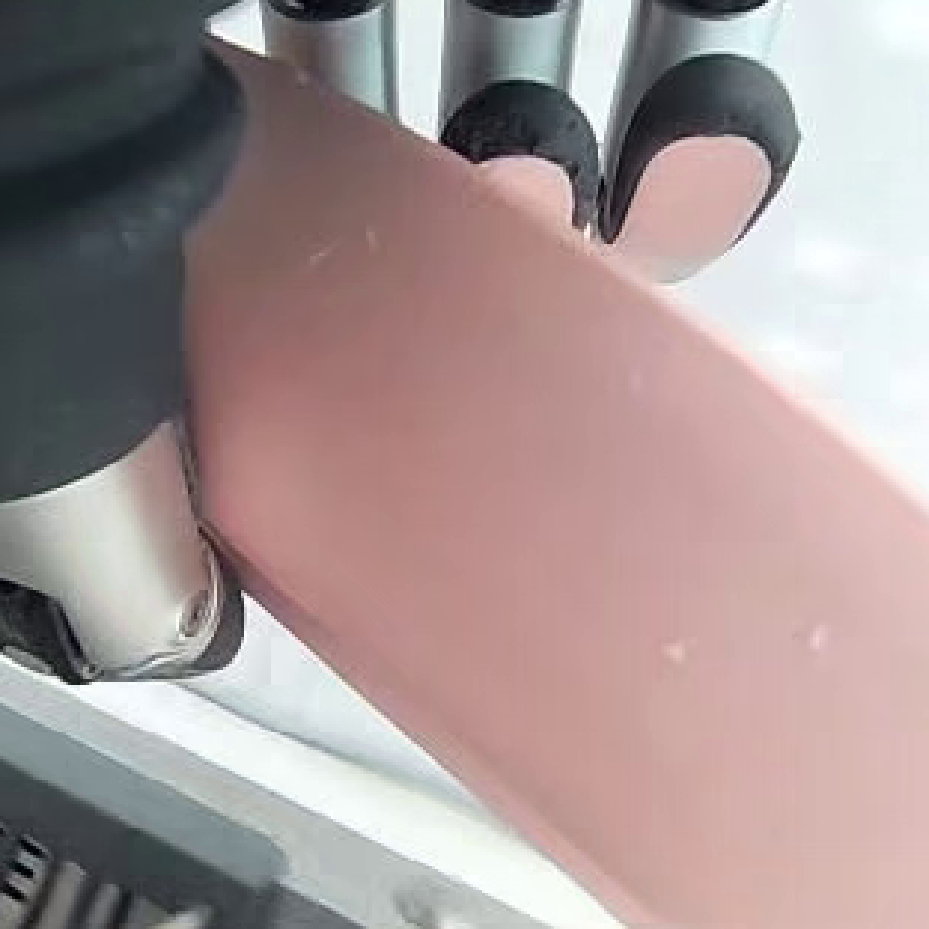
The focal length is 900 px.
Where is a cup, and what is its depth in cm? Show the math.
Location: (745, 674)
Edges: (539, 843), (858, 450)
Size in the image = √((858 − 539)² + (843 − 450)²) = 506 px
Actual size ≈ 4.2 cm
Distance from the camera = focal length × actual size ÷ size in the image = 900 × 4.2 ÷ 506 = 7.5 cm
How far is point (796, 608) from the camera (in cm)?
6.6
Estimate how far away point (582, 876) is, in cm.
8.1
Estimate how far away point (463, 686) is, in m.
0.079
